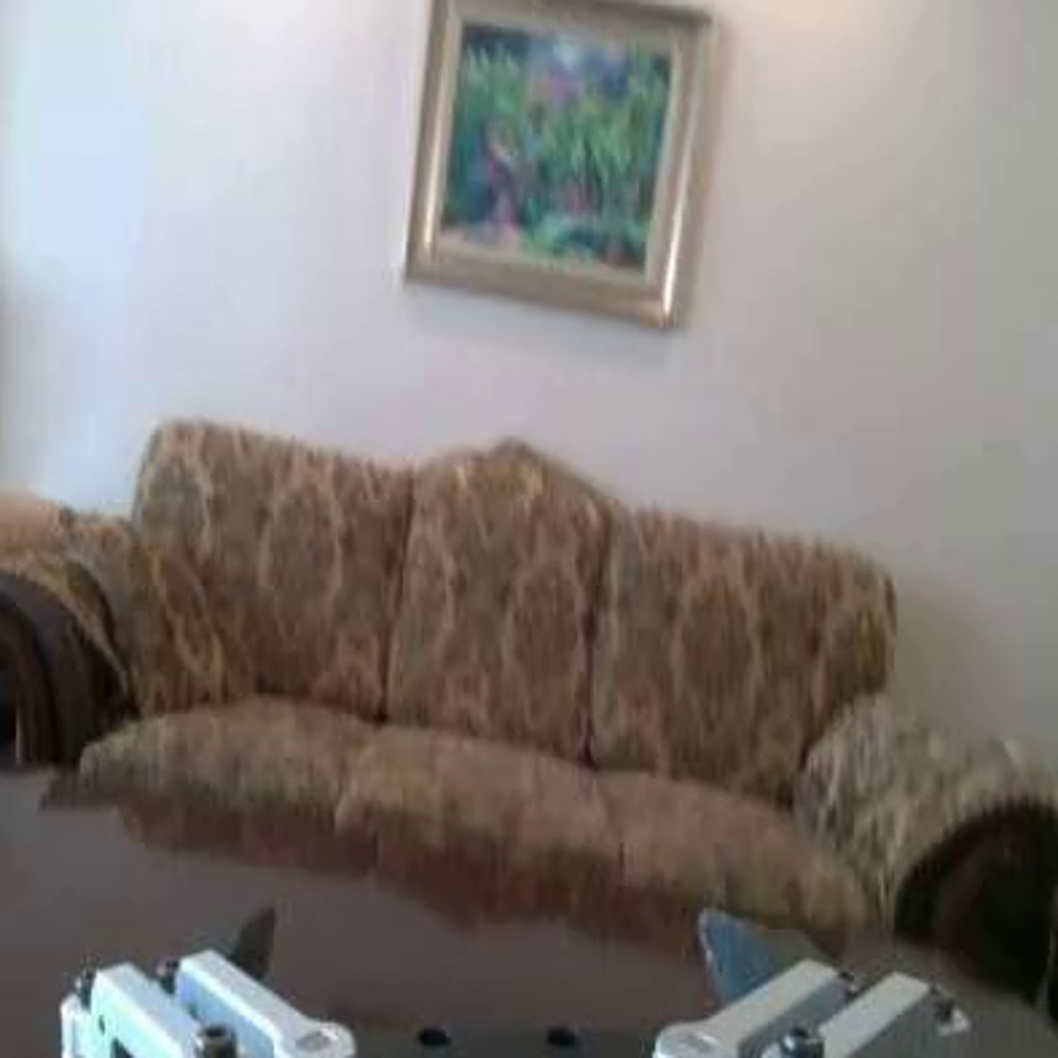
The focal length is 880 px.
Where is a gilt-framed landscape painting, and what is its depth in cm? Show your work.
Pixel: (565, 98)
Opposite edges: (424, 133), (698, 167)
Apparent size = √((698 − 424)² + (167 − 133)²) = 276 px
Real size ≈ 79.1 cm
Distance from the camera = focal length × real size ÷ apparent size = 880 × 79.1 ÷ 276 = 252.2 cm
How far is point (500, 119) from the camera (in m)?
2.513
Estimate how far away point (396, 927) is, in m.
1.117
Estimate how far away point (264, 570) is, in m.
2.330
